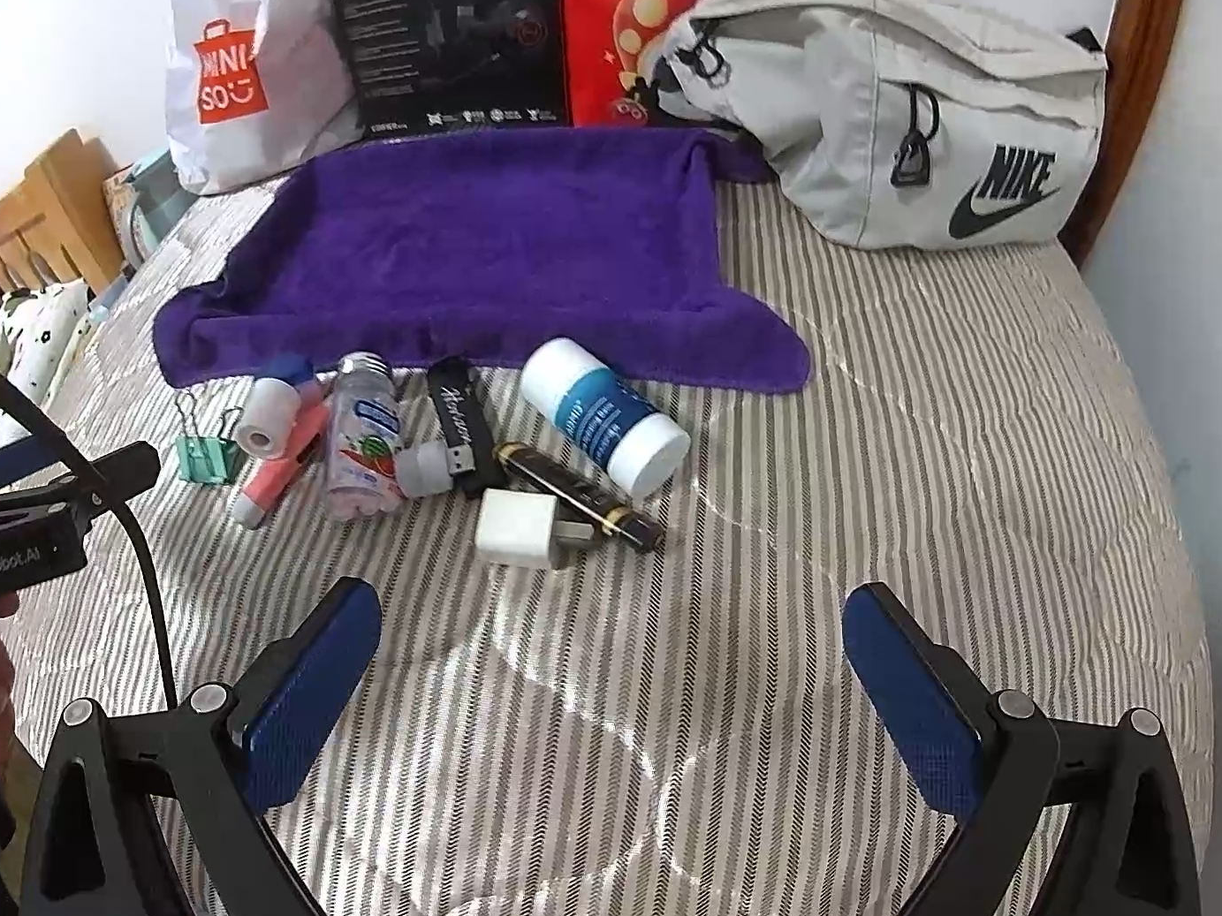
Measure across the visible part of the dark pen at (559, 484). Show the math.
Actual span ≈ 8.1 cm
Endpoints: (497, 447), (660, 545)
Span in the image = sqrt((660 - 497)^2 + (545 - 447)^2) = 190 px
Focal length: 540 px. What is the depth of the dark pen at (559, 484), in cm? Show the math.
Depth = focal length * actual span / span in the image = 540 * 8.1 / 190 = 23.0 cm
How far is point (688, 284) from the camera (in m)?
0.288
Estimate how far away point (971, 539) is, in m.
0.219
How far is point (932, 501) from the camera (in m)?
0.230
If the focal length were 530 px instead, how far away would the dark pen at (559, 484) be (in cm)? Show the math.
Depth = focal length * actual span / span in the image = 530 * 8.1 / 190 = 22.6 cm
